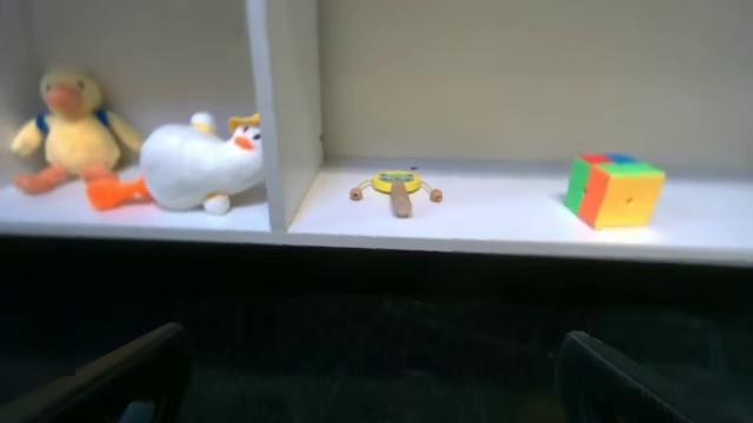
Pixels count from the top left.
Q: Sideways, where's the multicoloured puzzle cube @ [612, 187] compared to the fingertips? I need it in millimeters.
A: right by 190 mm
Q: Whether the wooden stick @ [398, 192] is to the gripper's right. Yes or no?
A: yes
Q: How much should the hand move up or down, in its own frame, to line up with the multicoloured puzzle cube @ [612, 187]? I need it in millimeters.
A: down by 54 mm
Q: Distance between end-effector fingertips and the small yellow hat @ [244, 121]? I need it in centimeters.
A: ~29.0 cm
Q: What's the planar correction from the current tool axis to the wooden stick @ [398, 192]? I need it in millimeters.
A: right by 18 mm; down by 83 mm
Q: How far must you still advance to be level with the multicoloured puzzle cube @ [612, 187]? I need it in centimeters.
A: ~21.6 cm
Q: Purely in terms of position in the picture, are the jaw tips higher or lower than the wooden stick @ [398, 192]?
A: lower
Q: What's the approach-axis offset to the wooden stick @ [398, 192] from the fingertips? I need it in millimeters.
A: ~265 mm
